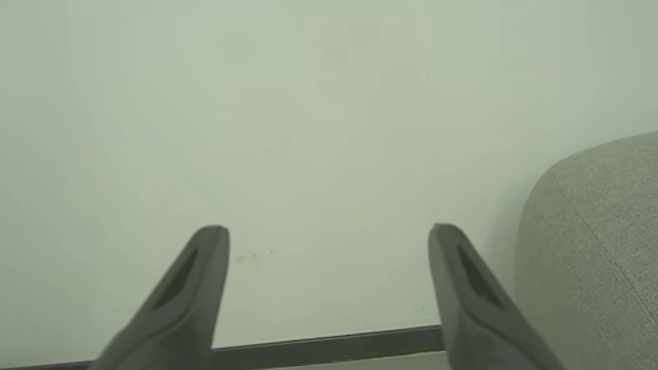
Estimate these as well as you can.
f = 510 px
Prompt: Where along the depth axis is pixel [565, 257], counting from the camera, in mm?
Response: Approximately 420 millimetres.

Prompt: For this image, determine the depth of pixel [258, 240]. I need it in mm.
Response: 708 millimetres from the camera.

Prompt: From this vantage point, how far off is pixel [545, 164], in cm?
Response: Close to 60.5 centimetres.

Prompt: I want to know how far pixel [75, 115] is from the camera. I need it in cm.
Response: Roughly 66.1 centimetres.

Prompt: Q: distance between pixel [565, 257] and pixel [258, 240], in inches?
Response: ~16.4 inches

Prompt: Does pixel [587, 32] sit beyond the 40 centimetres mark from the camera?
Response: Yes.

